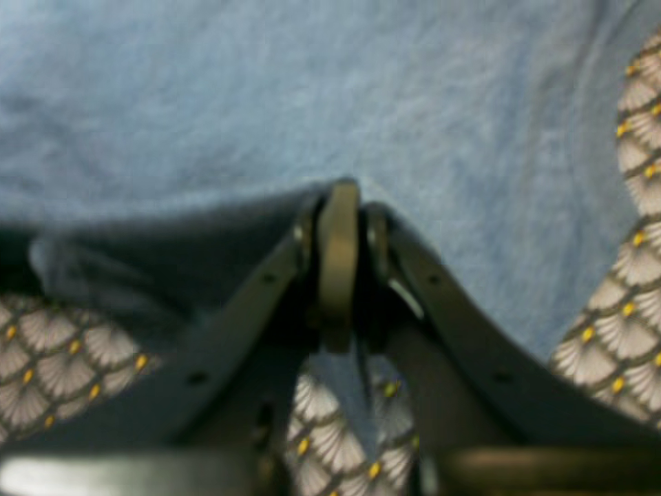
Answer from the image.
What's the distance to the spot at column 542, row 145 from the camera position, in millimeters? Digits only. 214
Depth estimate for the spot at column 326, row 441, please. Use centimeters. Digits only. 20.1
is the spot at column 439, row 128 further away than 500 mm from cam No.
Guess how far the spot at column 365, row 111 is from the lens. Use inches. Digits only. 9.0
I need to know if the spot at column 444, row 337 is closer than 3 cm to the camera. No.
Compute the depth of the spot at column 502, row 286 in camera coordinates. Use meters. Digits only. 0.205
